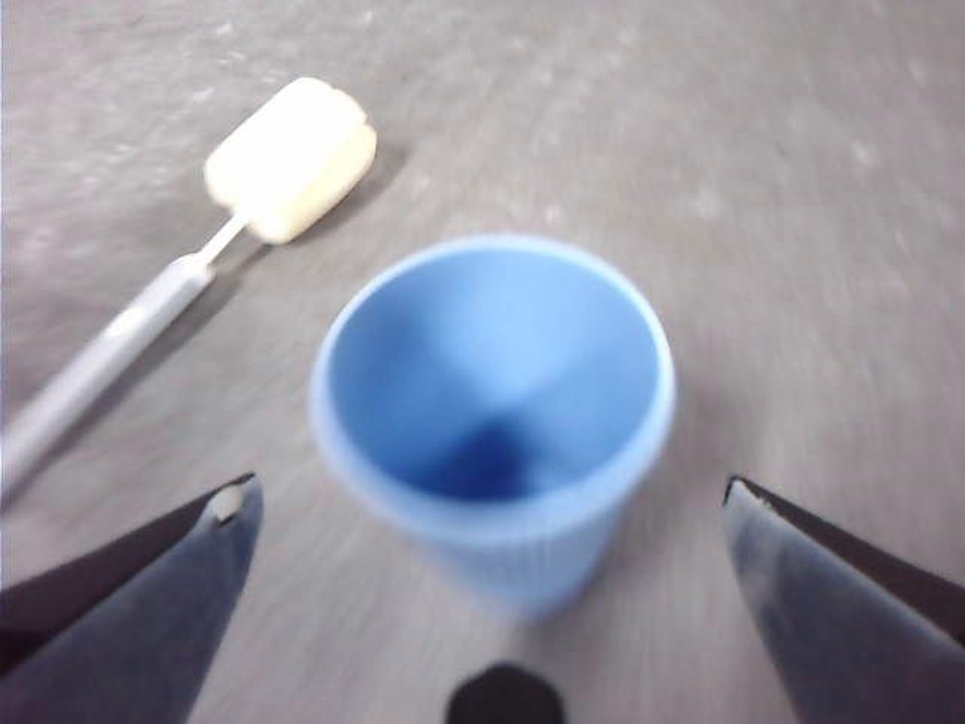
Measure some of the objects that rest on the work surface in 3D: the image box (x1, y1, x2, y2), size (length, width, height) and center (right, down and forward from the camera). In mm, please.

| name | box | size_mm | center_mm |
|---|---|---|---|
| blue plastic cup | [309, 234, 676, 615] | [79, 74, 105] | [7, 31, 197] |

